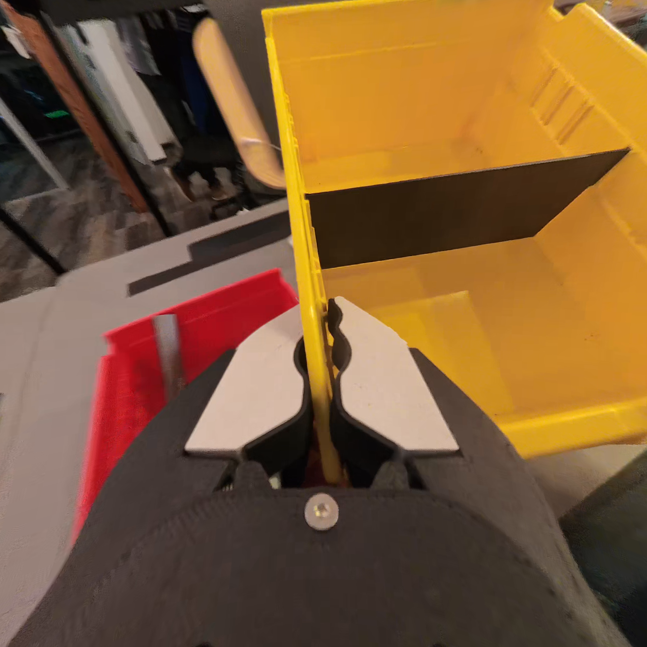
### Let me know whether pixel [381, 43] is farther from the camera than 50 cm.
No.

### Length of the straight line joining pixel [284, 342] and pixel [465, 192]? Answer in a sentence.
I'd say 15.2 cm.

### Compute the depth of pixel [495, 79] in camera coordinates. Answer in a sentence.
It's roughly 22.8 cm from the lens.

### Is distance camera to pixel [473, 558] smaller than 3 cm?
No.

